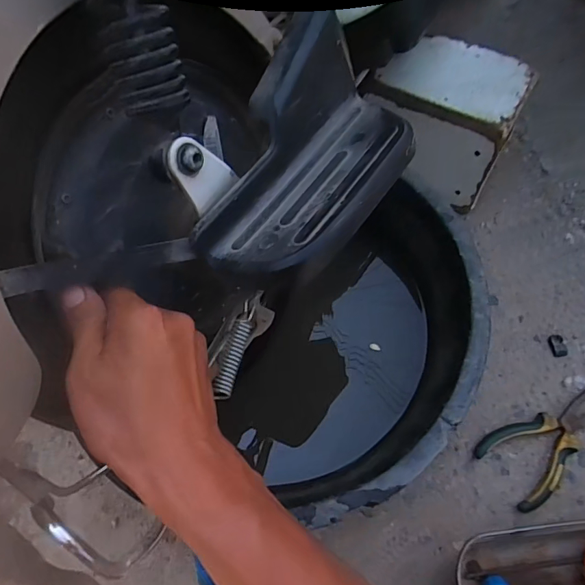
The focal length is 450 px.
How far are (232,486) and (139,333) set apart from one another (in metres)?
0.098

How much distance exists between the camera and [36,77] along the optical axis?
254 mm

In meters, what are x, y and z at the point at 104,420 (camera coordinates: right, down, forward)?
(-0.101, 0.069, 0.243)

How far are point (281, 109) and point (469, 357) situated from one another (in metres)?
0.290

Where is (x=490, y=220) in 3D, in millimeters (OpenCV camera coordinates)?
(300, -110, 686)

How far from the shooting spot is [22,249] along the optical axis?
0.268m

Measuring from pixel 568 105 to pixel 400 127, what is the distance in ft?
2.065

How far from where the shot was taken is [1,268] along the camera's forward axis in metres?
0.248

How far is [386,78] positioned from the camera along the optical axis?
0.591m

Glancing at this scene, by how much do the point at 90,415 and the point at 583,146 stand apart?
0.834 m

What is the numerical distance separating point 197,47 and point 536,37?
82.1cm

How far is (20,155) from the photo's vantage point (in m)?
0.260

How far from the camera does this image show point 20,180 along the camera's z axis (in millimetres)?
264

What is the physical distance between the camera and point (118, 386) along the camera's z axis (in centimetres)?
24.5

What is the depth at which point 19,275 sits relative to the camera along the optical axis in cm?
25.6

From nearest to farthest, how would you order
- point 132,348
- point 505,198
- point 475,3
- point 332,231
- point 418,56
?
point 132,348
point 332,231
point 418,56
point 505,198
point 475,3

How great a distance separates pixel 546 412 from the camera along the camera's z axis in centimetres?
55.2

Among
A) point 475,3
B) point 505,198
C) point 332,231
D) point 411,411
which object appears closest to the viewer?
point 332,231

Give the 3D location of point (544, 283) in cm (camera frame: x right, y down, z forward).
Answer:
(35.3, -1.3, 63.4)

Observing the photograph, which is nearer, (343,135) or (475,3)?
(343,135)

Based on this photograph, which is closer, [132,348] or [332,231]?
[132,348]

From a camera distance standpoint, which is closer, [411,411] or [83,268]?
[83,268]

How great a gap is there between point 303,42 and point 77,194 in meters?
0.193
